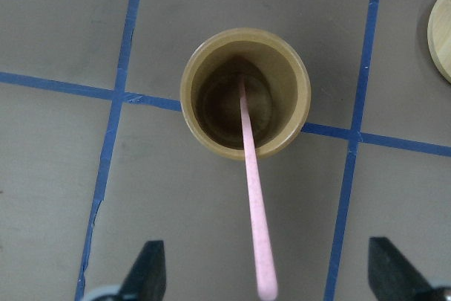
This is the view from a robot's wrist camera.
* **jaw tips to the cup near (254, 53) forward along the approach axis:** 100 mm
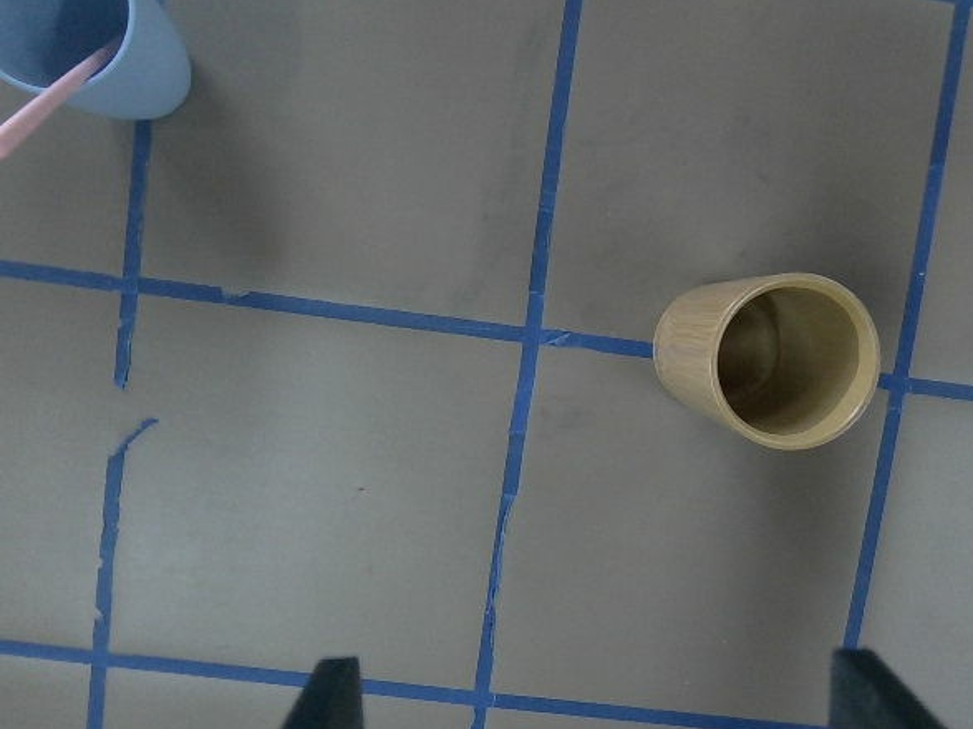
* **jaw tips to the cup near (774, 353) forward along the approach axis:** 316 mm
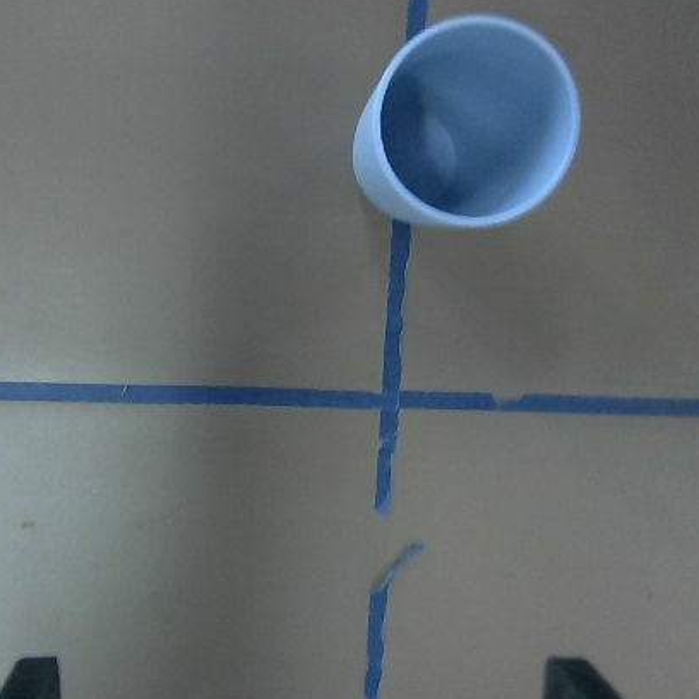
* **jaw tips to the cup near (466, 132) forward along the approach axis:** 256 mm
